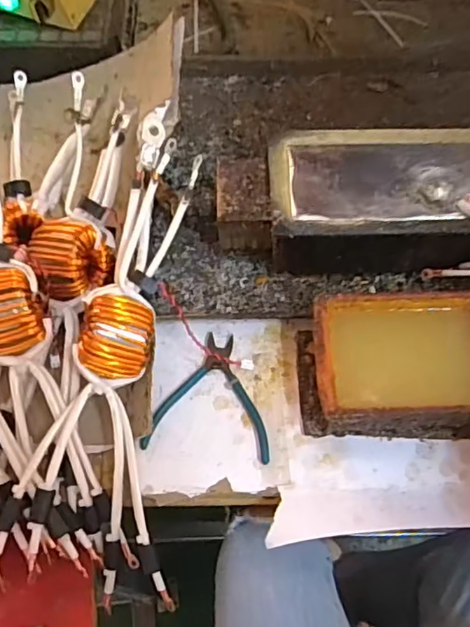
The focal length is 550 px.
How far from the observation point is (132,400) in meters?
0.583

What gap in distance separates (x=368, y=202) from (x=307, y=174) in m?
0.072

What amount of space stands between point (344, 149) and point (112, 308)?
0.309 metres

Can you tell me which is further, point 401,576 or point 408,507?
point 401,576

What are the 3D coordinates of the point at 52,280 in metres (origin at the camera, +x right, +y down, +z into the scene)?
(-0.183, -0.025, 0.591)

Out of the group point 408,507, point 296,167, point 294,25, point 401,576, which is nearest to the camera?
point 408,507

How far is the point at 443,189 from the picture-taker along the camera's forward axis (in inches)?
23.87

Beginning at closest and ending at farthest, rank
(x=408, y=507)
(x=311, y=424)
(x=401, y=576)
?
1. (x=408, y=507)
2. (x=311, y=424)
3. (x=401, y=576)

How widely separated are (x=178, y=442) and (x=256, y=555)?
13.9cm

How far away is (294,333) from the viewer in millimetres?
612

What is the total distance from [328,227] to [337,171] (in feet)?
0.244

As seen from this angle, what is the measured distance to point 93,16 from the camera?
2.715 feet

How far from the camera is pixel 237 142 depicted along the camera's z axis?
77.0cm

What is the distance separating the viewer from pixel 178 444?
55.1cm

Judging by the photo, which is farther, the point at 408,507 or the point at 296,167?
the point at 296,167

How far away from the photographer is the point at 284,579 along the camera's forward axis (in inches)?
19.55

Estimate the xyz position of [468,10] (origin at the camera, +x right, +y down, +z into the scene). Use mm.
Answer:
(367, -453, 913)

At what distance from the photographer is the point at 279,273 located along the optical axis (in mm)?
647

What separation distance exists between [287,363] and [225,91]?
1.382ft

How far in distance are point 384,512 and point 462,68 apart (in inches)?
24.87

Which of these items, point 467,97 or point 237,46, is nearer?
point 467,97

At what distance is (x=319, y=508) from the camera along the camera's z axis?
0.503 metres

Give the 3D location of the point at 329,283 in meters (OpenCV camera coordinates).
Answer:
(0.114, -0.028, 0.653)
